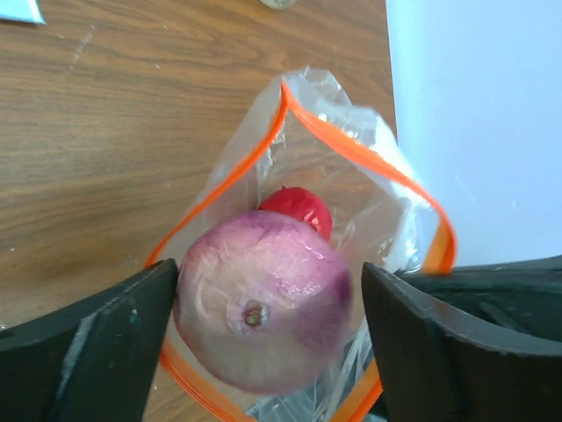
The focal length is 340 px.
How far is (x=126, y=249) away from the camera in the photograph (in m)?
0.26

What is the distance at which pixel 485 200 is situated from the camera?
23.66 inches

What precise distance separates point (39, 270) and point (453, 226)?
638 millimetres

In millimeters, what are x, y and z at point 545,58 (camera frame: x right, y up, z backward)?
(394, 236, -515)

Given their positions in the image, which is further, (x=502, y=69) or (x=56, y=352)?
(x=502, y=69)

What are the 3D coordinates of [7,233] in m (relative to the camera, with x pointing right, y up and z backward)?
(-0.174, -0.012, -0.210)

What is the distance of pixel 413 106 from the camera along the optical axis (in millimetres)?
660

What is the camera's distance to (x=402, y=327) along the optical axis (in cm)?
9.8

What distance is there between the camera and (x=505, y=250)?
591 millimetres

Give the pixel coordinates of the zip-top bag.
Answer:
[373,189]

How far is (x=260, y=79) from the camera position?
0.38 metres

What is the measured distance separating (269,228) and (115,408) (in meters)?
0.07

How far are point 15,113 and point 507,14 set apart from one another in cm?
66.5

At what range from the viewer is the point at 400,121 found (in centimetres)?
67.0

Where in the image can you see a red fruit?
(300,207)

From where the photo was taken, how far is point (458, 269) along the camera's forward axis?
142 millimetres

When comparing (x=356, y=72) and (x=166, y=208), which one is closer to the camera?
(x=166, y=208)

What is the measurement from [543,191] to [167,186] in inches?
22.46

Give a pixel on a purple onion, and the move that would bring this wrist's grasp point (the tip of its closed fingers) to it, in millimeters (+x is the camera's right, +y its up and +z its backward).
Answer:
(259, 303), offset (-2, -8, 25)

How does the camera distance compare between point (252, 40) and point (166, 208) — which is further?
point (252, 40)
